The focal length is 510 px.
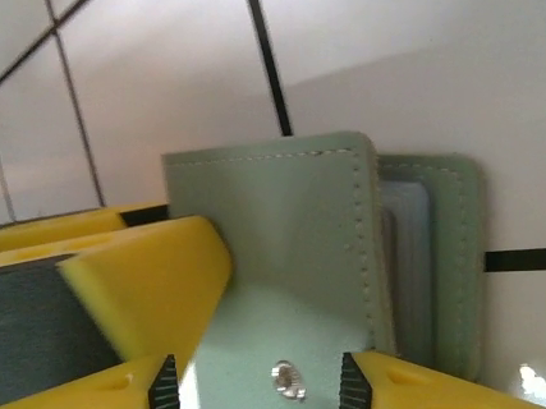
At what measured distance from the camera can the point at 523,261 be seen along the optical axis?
0.09m

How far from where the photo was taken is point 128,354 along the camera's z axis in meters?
0.09

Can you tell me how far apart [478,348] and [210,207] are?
0.07 m

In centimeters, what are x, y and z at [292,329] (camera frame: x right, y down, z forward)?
(0.4, 2.7, 11.1)

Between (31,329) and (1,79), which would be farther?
(1,79)

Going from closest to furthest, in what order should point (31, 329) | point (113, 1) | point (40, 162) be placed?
point (31, 329) → point (113, 1) → point (40, 162)

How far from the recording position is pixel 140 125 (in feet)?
0.54

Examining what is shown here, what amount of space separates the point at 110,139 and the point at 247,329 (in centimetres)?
9.2

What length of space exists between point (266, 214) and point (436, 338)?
0.143 ft

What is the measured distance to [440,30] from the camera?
93 mm

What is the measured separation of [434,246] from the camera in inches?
4.04

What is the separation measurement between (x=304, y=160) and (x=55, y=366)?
2.35 inches

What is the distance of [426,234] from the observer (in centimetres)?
10.2

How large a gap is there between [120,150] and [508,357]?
133mm

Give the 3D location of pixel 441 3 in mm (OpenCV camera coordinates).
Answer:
(31, -37, 92)

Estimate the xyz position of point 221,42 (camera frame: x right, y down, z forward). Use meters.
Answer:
(-0.013, -0.042, 0.131)

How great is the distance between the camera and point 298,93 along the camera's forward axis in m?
0.12

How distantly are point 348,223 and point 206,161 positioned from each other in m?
0.05

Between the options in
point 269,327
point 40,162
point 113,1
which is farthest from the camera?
point 40,162

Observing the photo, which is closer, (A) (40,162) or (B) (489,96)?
(B) (489,96)

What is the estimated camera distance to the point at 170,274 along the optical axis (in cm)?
10.5

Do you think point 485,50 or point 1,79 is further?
point 1,79

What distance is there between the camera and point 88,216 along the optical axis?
14.4cm
